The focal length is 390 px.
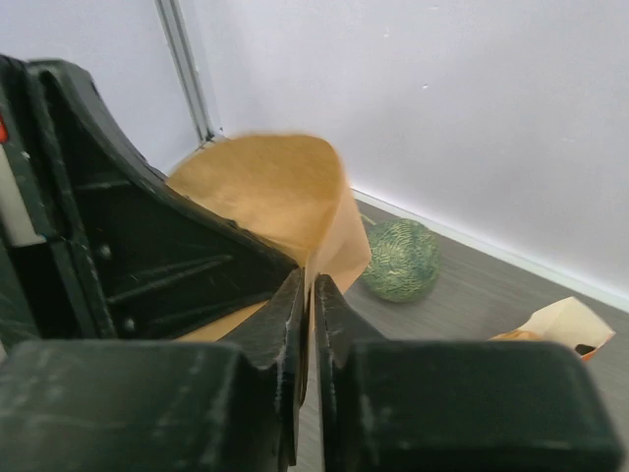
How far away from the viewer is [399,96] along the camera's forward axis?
57.1 centimetres

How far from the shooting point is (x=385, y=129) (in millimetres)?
624

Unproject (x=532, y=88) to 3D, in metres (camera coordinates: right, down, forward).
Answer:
(0.264, -0.180, 0.466)

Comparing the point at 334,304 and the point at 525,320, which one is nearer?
the point at 334,304

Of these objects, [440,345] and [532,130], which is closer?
[440,345]

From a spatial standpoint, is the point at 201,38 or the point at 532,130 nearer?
the point at 532,130

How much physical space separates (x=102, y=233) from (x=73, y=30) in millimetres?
624

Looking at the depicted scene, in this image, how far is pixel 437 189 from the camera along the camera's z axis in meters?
0.649

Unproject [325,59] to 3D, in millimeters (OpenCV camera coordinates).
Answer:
(15, -274, 598)

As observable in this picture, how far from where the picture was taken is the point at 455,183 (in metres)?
0.622

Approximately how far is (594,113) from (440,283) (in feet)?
0.983

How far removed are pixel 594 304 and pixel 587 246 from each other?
0.090 m

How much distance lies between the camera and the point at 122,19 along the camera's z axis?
2.086 ft

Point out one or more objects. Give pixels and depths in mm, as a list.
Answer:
- coffee filter [280, 191]: 161 mm

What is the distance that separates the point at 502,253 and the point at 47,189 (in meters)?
0.659

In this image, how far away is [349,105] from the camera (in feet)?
2.072

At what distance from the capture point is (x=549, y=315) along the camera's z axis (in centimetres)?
43.9

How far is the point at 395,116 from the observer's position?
1.966 feet
